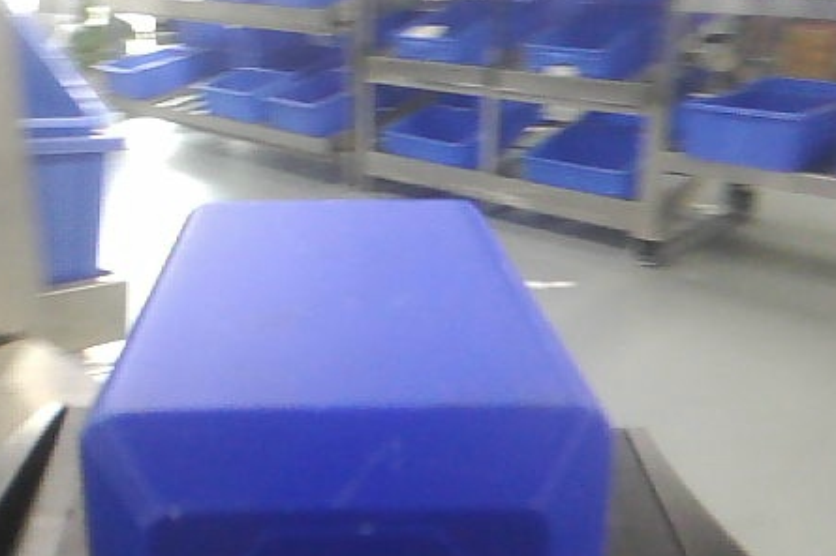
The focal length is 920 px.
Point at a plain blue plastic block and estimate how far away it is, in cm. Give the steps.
Pixel: (346, 446)
Edges: (85, 485), (607, 485)
Size in the image = 607 - 85 = 522 px
Physical size ≈ 4.4 cm
Distance from the camera = focal length · physical size / size in the image = 920 · 4.4 / 522 = 7.8 cm
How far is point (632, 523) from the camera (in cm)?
9.2
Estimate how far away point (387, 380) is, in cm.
8.2
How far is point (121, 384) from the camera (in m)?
0.083
